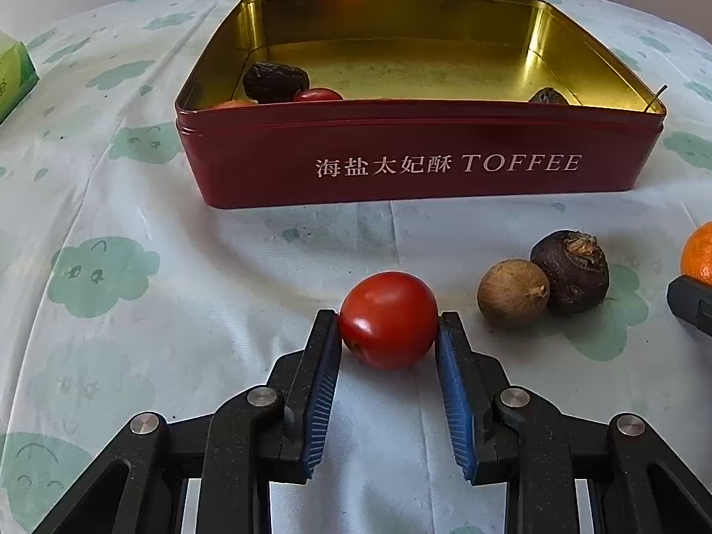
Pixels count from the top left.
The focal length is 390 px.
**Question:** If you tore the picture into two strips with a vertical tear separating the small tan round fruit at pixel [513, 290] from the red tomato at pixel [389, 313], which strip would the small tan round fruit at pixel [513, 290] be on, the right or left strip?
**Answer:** Right

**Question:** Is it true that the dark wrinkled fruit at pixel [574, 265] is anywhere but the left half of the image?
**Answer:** Yes

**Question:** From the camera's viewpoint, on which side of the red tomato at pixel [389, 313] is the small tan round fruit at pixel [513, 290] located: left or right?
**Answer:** Right

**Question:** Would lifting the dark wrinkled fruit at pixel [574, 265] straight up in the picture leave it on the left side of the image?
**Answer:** No

